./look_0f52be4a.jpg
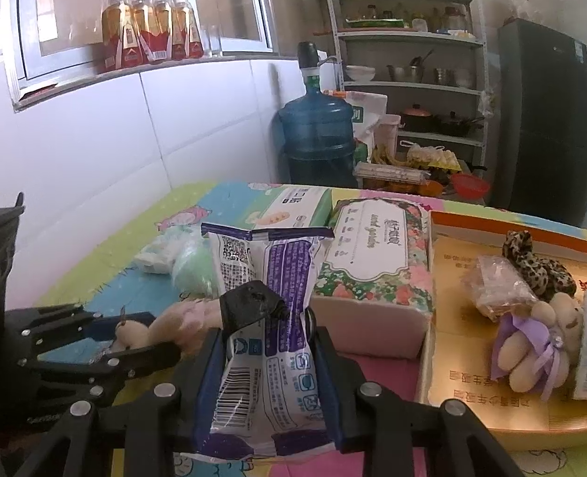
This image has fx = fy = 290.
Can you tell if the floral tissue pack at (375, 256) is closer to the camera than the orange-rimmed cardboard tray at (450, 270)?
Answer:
yes
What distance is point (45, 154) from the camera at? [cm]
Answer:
29.0 cm
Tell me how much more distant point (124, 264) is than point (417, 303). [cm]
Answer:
17.3 cm
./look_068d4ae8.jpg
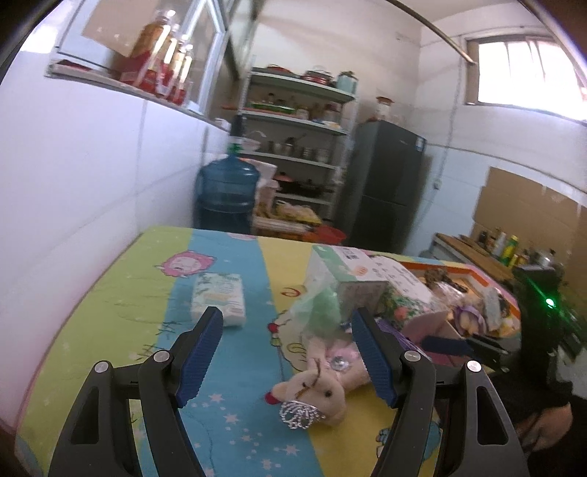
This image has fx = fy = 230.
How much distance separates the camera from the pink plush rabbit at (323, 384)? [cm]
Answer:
14.1 cm
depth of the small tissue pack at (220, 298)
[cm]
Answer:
22.3 cm
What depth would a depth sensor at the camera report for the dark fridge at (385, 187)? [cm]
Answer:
187.3 cm
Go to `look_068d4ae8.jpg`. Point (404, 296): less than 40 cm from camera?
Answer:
yes
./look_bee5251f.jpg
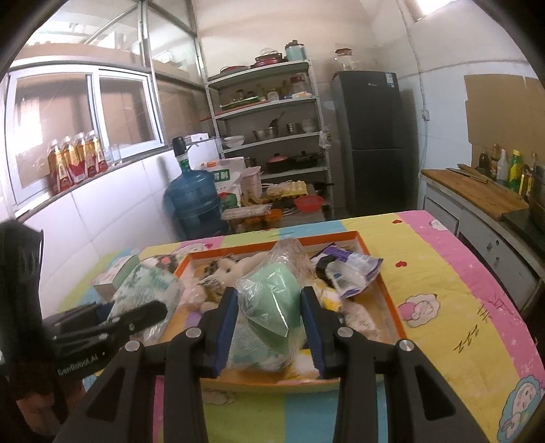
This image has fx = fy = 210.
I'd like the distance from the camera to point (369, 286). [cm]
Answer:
23.2 cm
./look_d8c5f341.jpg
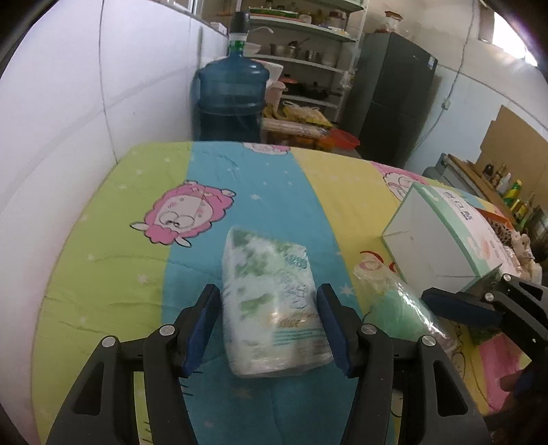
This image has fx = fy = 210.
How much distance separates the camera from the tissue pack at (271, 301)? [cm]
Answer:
9.4 cm
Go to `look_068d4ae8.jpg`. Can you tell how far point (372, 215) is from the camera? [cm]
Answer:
197.6 cm
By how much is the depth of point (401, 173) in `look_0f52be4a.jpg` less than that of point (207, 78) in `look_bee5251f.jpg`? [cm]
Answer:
56.3 cm
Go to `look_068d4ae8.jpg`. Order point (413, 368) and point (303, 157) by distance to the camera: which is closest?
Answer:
point (413, 368)
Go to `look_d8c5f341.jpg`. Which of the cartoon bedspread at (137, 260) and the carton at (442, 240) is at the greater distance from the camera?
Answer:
the cartoon bedspread
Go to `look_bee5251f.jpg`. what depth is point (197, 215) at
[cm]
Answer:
104.2 cm
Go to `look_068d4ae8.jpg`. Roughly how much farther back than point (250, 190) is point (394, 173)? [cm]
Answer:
86.7 cm
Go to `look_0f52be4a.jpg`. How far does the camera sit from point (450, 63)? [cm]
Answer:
155.3 cm
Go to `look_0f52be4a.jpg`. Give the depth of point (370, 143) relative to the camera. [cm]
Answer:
126.0 cm
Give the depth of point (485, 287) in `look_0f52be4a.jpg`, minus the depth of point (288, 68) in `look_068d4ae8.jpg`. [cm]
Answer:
-154.2 cm
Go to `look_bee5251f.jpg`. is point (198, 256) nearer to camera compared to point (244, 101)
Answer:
yes
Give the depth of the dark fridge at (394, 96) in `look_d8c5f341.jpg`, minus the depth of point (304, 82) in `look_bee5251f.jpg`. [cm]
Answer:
-38.6 cm
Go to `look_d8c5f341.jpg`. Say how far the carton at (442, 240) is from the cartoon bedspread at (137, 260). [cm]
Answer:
21.0 cm
